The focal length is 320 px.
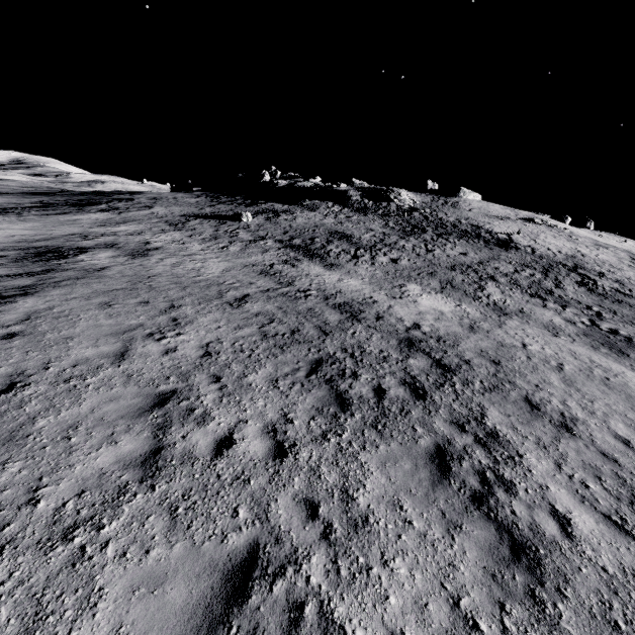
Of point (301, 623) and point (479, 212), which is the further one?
point (479, 212)

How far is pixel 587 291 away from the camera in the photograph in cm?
2246

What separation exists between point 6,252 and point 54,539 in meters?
19.3

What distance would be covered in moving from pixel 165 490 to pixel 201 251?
2038cm

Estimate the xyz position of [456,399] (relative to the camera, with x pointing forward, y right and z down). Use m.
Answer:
(8.41, 3.61, 2.13)

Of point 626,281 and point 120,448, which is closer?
point 120,448

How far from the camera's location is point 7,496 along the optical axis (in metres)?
4.45

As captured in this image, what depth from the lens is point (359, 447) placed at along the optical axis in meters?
6.41

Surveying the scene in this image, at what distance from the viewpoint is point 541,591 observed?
4277 millimetres

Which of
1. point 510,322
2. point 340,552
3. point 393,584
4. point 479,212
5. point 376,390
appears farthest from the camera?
point 479,212

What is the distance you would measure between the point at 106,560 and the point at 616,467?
9.29m

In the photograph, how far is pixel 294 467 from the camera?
5670 mm

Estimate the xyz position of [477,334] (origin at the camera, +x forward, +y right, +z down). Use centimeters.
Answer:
(1345, 665, 68)

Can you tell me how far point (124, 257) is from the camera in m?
18.5

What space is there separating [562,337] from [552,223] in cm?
4773

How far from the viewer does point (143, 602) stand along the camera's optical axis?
3536mm

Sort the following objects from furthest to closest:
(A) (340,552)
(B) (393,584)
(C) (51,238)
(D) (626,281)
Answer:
(D) (626,281)
(C) (51,238)
(A) (340,552)
(B) (393,584)

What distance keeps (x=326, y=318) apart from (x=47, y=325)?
8950 mm

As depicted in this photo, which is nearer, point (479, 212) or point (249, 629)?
point (249, 629)

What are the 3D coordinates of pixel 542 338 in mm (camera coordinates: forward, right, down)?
(14127, 9801, 890)

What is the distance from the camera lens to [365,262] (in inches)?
965

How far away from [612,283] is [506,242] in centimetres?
1258

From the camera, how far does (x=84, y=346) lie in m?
8.60
